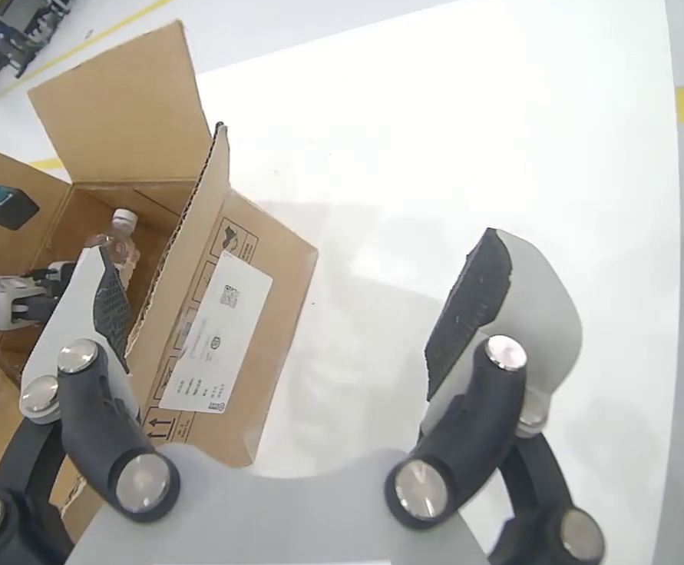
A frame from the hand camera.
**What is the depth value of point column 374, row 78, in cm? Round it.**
45 cm.

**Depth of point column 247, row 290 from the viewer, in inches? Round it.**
12 in.

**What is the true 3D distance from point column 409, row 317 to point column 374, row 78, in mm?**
310 mm.

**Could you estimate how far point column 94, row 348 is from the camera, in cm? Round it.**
8 cm.

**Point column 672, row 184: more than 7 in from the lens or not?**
Yes.

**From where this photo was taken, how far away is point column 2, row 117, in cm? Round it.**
293 cm.

